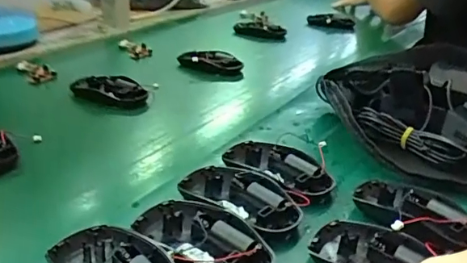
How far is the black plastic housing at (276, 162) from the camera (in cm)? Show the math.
Edges: (231, 146), (335, 185)
Actual size ≈ 9.9 cm
Size in pixels = sqrt((335 - 231)^2 + (185 - 146)^2) = 111 px
Focal length ≈ 490 px
Depth = focal length * actual size / size in pixels = 490 * 9.9 / 111 = 43.7 cm
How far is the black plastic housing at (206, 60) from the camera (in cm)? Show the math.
Edges: (177, 60), (242, 63)
Actual size ≈ 9.4 cm
Size in pixels = sqrt((242 - 177)^2 + (63 - 60)^2) = 65 px
Depth = focal length * actual size / size in pixels = 490 * 9.4 / 65 = 70.9 cm
